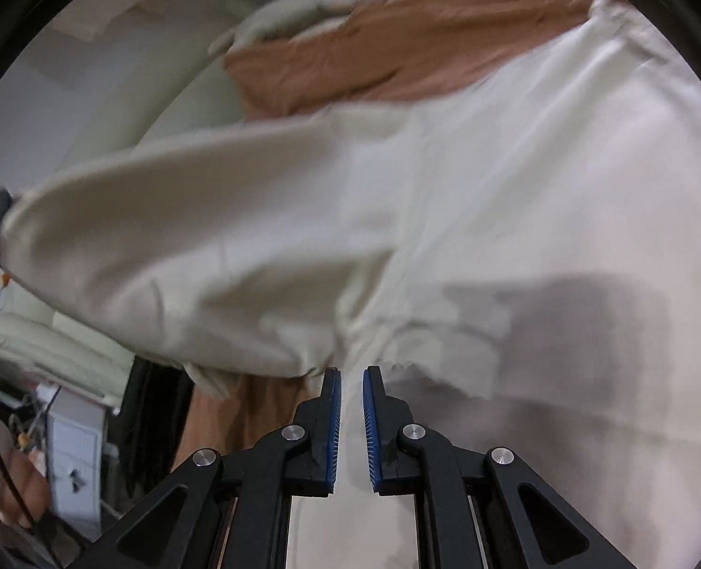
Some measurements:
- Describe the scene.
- A large cream garment with a sleeve extending to the left fills most of the view, with brown fabric behind and beneath it. Two black gripper fingers with blue inner edges point in from the bottom. Pale padded furniture and some clutter are visible on the left.
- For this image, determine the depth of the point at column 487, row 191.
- 15.5 cm.
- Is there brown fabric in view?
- Yes, there is.
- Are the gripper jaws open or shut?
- Slightly open.
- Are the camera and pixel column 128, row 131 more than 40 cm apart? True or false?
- True.
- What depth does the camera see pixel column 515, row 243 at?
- 12.7 cm.
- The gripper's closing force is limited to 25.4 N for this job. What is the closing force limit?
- 25.4 N
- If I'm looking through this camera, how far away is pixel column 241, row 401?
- 24.8 cm.
